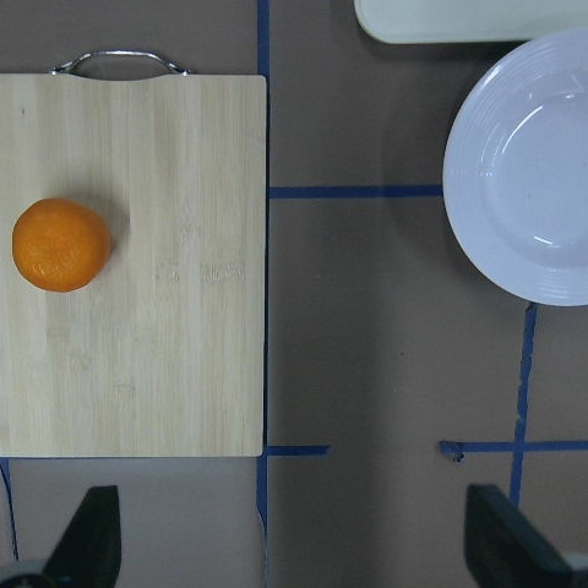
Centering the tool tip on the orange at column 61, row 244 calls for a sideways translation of 14.8 centimeters left.
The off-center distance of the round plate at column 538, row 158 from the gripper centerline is 23.6 centimeters right.
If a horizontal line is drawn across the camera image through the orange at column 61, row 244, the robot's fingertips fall below it.
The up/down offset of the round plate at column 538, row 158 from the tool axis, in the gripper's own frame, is 13.7 centimeters up.
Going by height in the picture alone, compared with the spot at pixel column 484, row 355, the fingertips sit lower.
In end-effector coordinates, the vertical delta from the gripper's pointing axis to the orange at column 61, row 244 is 6.6 centimeters up.
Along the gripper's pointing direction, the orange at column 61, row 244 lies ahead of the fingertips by 26.4 centimeters.
